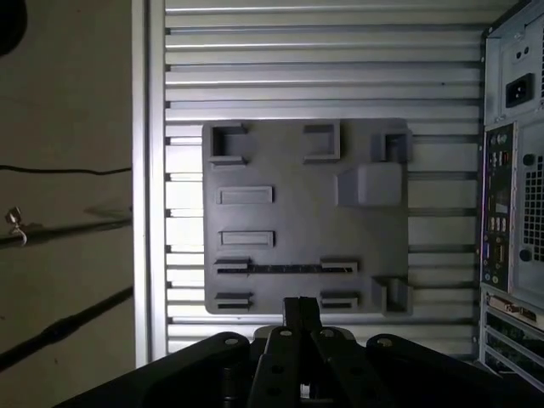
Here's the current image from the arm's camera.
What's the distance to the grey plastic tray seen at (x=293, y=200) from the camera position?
Roughly 35.6 cm.

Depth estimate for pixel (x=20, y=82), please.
Roughly 119.2 cm.

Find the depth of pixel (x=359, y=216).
Roughly 35.6 cm.

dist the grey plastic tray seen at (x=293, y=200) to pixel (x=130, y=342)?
Roughly 107.0 cm.

